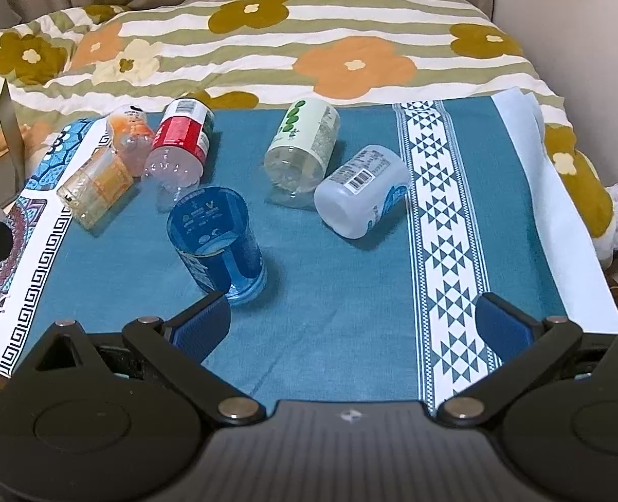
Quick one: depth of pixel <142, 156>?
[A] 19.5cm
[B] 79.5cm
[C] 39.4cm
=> C
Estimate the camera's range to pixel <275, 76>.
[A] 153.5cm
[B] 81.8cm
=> B
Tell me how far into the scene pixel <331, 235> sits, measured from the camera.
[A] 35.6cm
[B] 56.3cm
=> A
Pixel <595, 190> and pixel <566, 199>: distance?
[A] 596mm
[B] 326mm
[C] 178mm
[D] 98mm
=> B
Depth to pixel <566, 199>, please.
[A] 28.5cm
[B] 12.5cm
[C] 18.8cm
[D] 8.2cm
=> A
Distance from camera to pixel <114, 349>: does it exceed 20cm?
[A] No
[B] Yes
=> A
